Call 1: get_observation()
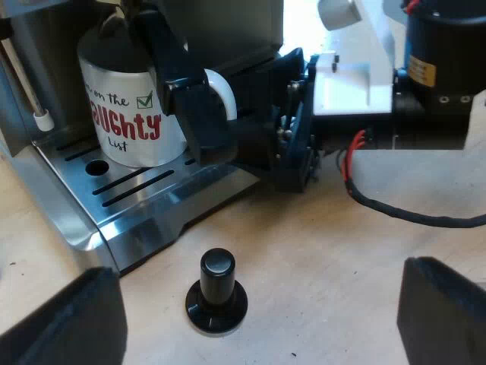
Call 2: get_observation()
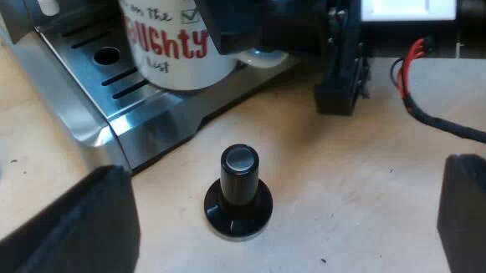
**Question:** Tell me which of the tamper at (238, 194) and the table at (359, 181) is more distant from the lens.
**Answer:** the table

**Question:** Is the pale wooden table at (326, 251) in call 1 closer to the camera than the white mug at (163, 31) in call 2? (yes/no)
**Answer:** no

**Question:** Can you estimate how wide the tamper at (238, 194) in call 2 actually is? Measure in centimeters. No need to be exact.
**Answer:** about 5 centimetres

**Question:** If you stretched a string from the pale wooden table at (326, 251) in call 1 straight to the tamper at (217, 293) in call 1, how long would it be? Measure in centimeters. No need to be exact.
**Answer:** about 13 centimetres

